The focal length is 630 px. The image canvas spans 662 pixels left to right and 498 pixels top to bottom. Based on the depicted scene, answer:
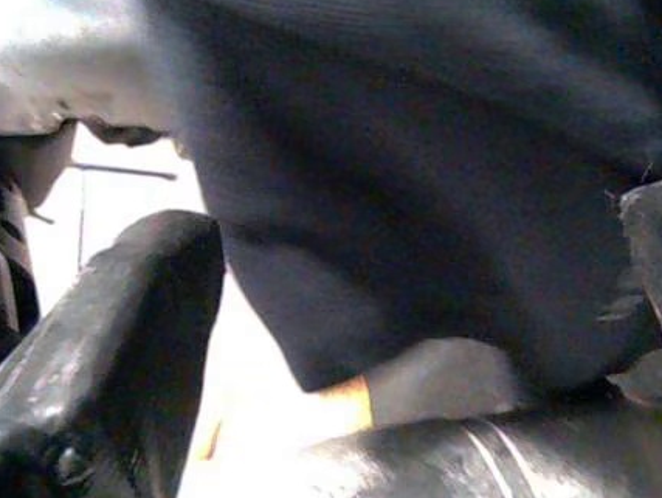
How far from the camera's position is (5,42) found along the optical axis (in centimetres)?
21.5

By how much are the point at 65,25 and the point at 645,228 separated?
0.198m

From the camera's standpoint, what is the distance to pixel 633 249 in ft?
0.330

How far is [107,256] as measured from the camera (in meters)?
0.076

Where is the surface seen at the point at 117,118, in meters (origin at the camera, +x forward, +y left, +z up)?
(0.252, 0.084, 0.052)

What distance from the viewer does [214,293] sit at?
94 millimetres

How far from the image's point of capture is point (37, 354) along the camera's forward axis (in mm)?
64

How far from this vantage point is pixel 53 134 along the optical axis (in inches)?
10.02

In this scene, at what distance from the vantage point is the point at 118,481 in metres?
0.063

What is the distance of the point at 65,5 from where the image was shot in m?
0.214

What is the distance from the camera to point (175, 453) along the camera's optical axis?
0.243ft

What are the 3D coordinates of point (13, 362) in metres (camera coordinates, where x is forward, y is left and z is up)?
(0.065, 0.032, -0.011)

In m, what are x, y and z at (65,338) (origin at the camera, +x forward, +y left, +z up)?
(0.064, 0.026, -0.009)
